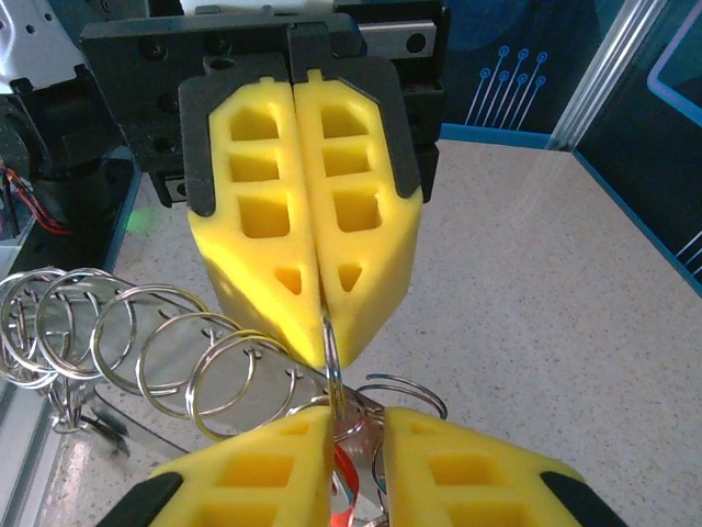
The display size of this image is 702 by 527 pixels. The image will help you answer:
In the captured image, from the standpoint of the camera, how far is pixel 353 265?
8.8 cm

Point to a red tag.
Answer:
(343, 517)

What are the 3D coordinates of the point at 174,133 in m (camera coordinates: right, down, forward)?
(-0.053, -0.040, 0.127)

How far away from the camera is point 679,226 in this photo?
633 millimetres

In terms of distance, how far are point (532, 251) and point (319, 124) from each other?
0.516m

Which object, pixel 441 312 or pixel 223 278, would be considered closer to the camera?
pixel 223 278

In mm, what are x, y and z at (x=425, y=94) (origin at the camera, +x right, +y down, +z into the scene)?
(23, -55, 136)

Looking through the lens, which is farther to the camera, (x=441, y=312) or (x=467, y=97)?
(x=467, y=97)

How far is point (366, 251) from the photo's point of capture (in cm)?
8.9

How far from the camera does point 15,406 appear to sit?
0.308 meters

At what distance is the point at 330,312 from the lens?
8.5cm

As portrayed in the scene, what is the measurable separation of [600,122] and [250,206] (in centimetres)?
87.6

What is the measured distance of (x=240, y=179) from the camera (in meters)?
0.098

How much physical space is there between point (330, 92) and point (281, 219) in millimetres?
34

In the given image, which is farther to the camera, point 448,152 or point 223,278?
point 448,152

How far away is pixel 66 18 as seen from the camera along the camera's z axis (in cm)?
32.1

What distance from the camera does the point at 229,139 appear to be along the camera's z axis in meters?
0.095

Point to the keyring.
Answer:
(327, 349)

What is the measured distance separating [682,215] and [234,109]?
0.741 meters
